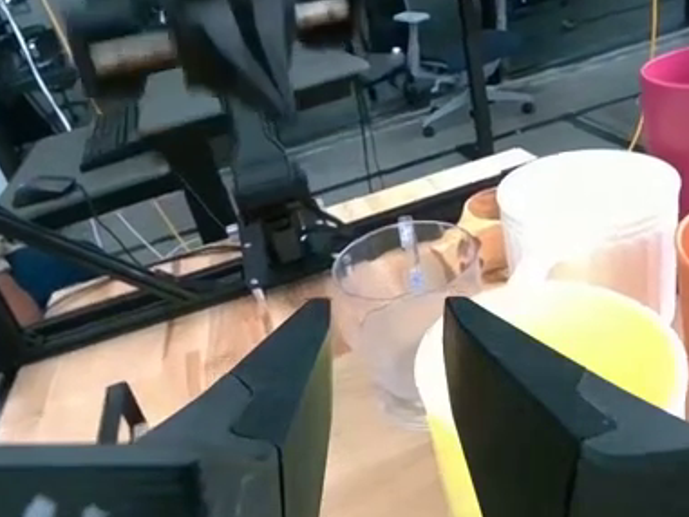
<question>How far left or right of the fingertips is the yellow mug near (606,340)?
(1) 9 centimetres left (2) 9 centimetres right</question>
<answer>(2) 9 centimetres right</answer>
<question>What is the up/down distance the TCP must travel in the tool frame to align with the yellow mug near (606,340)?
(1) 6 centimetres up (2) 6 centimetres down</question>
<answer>(2) 6 centimetres down</answer>
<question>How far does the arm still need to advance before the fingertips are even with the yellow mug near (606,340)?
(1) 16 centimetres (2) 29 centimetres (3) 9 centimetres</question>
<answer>(3) 9 centimetres</answer>
